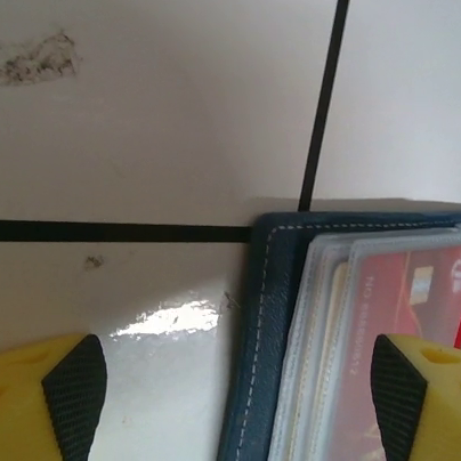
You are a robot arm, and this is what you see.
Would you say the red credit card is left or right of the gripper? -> right
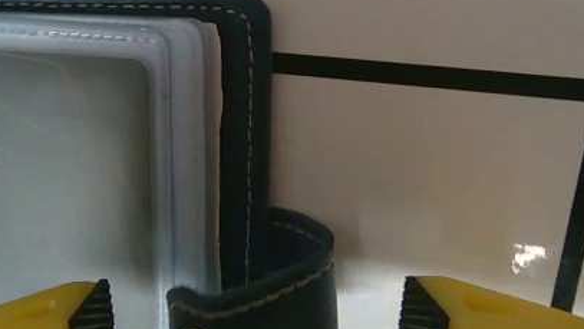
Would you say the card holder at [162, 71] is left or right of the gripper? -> left
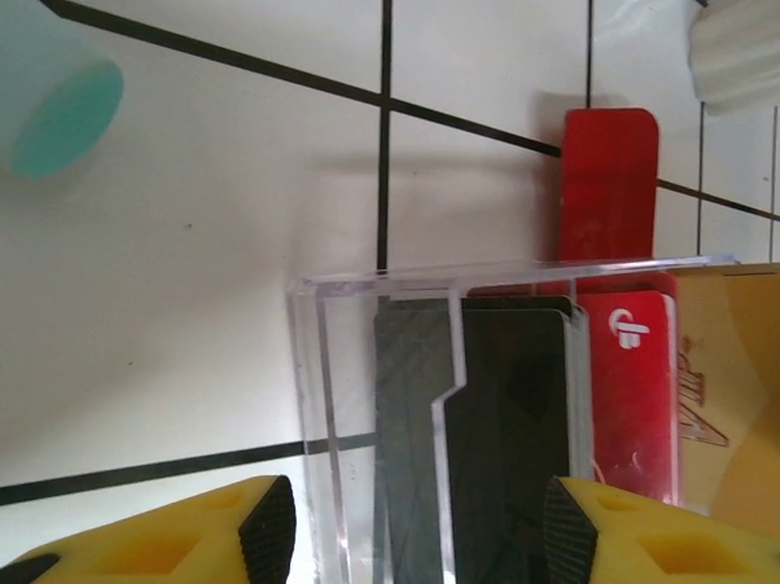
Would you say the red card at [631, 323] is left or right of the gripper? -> right
